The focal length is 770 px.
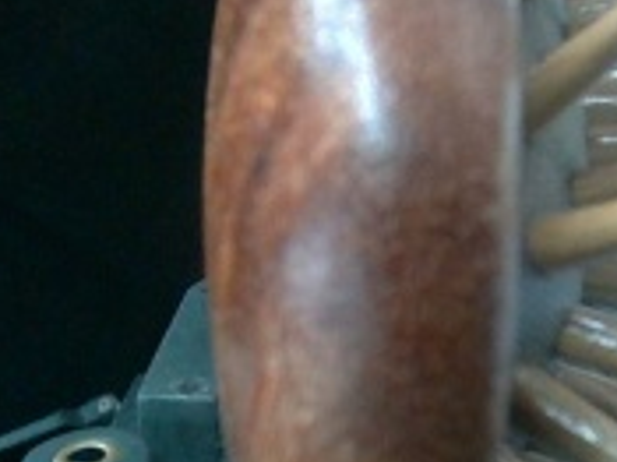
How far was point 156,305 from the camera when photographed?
50.89 inches

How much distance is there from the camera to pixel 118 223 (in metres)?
1.232

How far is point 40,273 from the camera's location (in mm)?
1200

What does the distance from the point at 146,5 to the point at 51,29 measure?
14.4cm

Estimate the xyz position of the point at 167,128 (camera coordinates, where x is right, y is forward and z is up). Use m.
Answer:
(-0.220, 1.231, 0.159)

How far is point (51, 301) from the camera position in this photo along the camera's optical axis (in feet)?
3.987

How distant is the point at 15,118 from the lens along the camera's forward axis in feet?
3.706

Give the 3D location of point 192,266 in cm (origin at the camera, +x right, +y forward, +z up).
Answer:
(-19.4, 129.9, -6.1)

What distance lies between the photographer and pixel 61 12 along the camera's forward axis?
1123mm

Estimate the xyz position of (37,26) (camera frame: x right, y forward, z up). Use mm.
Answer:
(-379, 1112, 285)

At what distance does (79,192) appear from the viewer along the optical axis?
1.196 metres

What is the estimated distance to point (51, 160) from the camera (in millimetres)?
1165

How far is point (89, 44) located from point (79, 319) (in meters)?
0.427

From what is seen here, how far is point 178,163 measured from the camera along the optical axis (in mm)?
1251
